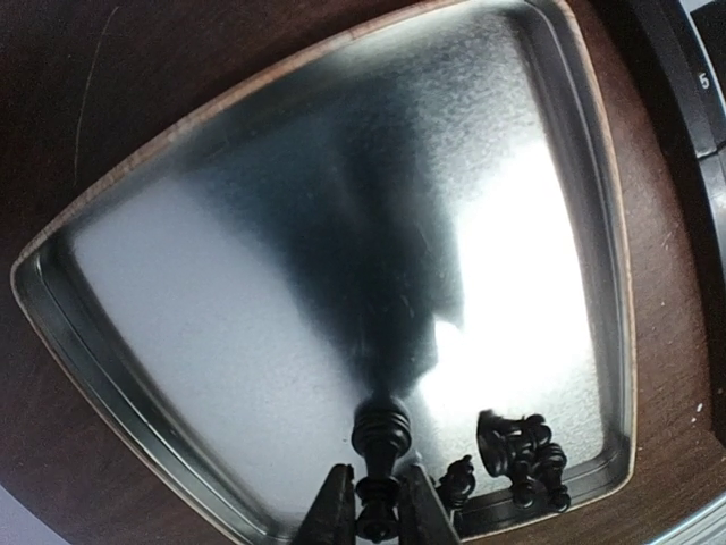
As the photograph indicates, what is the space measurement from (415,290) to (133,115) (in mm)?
90

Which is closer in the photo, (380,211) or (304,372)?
(380,211)

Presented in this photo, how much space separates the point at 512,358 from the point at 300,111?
8.7cm

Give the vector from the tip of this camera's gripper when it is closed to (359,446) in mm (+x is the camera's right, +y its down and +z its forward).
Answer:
(-5, -4, 14)

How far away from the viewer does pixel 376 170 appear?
86 millimetres

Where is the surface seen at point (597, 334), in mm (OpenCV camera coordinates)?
(68, 15, 101)

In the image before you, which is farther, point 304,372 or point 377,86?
point 304,372

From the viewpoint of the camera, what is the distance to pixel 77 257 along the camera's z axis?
0.098m

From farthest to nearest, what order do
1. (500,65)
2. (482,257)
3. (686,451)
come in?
(686,451)
(482,257)
(500,65)

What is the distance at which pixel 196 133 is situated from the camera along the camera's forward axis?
7.9 cm

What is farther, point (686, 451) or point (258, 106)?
point (686, 451)

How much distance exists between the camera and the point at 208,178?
8.7cm

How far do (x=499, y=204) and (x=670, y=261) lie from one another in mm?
61

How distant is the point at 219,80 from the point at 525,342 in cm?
10.8

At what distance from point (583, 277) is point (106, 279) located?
14.3 centimetres

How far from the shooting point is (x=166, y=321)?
0.349 ft

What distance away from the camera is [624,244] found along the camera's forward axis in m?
0.077

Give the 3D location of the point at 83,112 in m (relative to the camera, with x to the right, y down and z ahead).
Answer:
(-0.084, -0.049, 0.081)

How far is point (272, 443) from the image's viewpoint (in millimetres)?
125

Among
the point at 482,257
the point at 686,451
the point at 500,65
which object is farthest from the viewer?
the point at 686,451

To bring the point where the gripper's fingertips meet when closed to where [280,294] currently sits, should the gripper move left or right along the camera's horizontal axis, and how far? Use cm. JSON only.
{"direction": "left", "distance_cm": 2.6}

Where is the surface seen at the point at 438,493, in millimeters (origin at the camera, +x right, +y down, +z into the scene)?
(24, 77, 125)

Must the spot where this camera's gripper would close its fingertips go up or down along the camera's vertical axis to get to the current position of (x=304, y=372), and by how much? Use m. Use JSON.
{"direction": "up", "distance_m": 0.026}

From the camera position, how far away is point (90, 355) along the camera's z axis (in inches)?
4.26

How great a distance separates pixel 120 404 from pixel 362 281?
0.101 m

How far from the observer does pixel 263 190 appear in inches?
3.49

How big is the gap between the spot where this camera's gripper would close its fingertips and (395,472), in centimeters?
3.6
